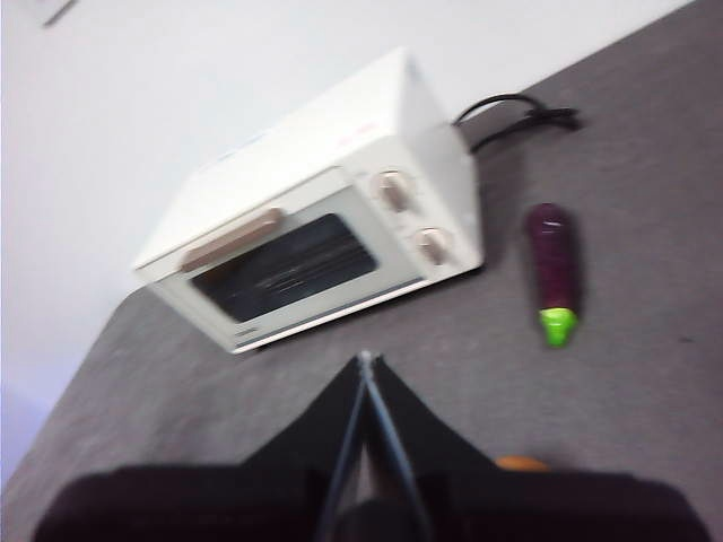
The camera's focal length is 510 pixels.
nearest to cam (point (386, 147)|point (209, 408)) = point (386, 147)
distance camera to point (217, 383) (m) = 0.712
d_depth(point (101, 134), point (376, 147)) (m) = 0.462
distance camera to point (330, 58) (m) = 0.791
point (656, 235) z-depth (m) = 0.471
